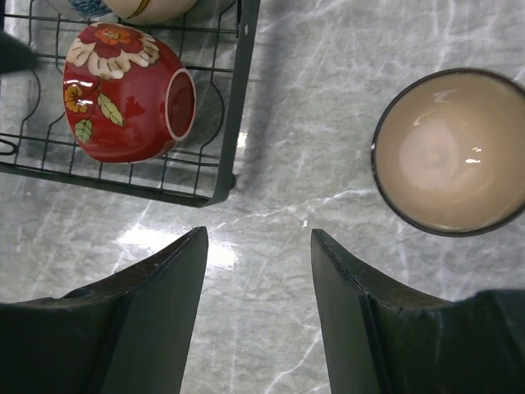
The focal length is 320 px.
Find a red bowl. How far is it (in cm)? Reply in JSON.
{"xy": [130, 89], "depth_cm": 23.0}
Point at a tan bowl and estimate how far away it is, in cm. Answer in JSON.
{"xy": [449, 143], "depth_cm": 29.4}
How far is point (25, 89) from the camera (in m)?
0.374
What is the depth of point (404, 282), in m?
0.312
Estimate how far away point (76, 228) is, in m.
0.374
